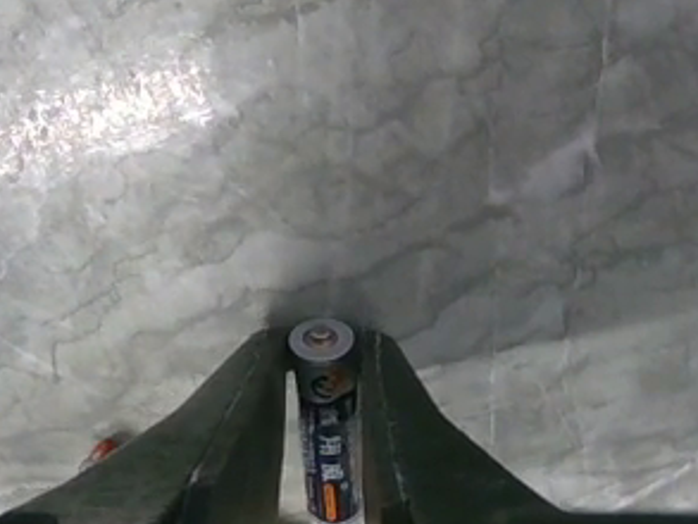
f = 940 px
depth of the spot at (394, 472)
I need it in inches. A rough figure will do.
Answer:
3 inches
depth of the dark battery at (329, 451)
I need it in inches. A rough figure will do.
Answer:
6 inches
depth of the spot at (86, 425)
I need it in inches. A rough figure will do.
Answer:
6 inches
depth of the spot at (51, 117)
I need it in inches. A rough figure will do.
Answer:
5 inches
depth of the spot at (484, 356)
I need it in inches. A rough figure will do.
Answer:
6 inches
